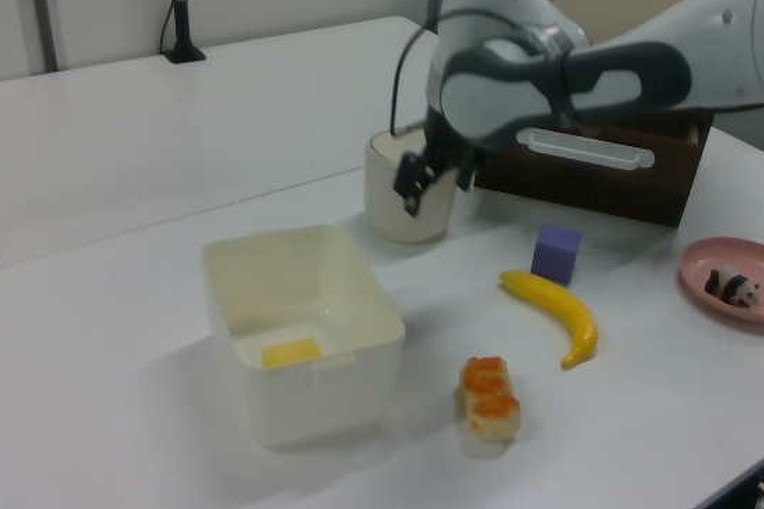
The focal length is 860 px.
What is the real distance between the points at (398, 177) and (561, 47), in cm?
28.1
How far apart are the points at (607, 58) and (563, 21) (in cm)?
16.1
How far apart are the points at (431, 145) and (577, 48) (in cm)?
23.1
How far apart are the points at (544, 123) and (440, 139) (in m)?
0.24
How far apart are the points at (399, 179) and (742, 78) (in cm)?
46.0
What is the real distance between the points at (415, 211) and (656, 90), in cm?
43.9
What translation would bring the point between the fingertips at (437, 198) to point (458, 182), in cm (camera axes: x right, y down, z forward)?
2.9, -2.3, 2.3
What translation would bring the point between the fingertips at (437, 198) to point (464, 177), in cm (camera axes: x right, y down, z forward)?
3.6, -2.8, 1.0
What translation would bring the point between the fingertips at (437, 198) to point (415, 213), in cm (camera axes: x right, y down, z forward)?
-2.9, 1.9, -3.7
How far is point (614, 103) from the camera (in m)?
0.73
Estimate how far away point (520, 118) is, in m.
0.80
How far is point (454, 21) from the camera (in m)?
0.89
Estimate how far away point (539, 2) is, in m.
0.86
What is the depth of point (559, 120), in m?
0.77
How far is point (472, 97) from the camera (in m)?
0.81
